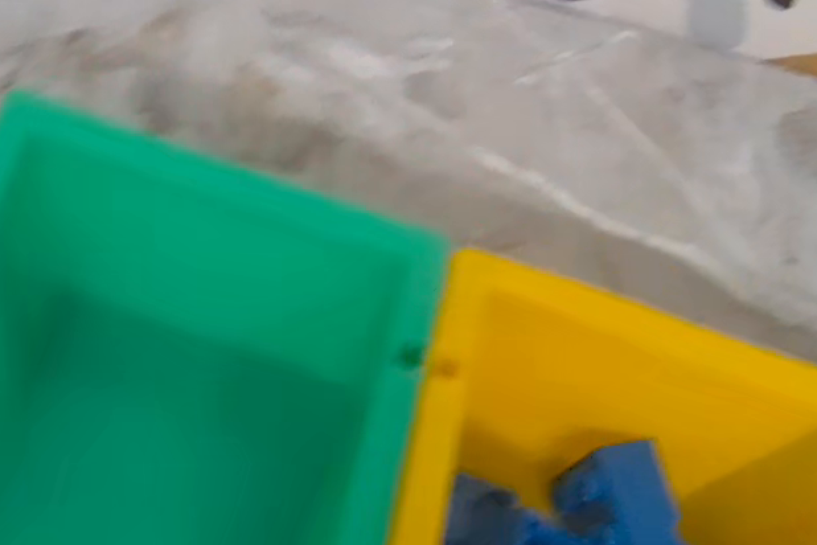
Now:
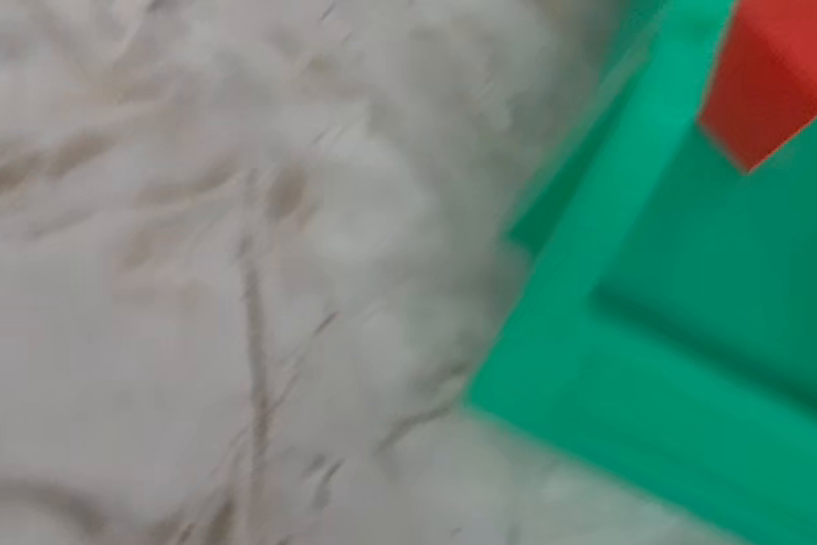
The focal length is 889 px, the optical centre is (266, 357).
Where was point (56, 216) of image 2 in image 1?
out of view
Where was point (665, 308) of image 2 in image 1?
out of view
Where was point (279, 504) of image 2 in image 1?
out of view
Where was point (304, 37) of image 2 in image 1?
out of view
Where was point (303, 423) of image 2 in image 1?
out of view
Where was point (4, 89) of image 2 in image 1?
out of view
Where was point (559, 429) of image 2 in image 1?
out of view
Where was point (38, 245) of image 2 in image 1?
out of view
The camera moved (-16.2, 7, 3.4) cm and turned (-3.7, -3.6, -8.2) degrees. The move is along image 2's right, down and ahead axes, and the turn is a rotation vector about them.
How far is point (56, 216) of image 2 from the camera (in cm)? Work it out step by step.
Same point in image 1: out of view, so can't triangulate
Depth by eye ≈ 20.9 cm
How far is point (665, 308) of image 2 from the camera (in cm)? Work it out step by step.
Same point in image 1: out of view, so can't triangulate
Depth by eye ≈ 22.3 cm
